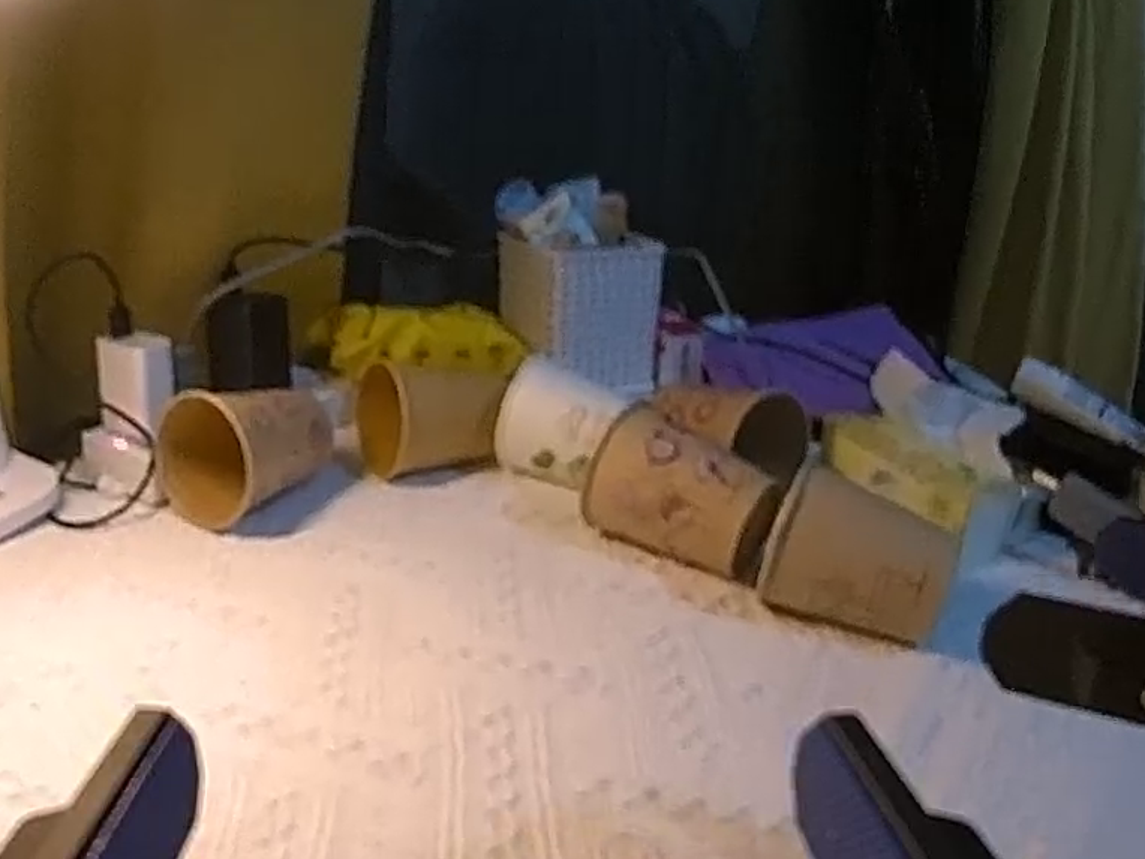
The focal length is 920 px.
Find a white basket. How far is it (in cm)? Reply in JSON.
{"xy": [582, 306], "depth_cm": 64.7}
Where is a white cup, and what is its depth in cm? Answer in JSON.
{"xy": [556, 416], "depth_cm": 51.9}
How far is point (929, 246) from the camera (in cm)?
114.6
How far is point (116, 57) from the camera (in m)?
0.469
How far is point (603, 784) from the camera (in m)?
0.315
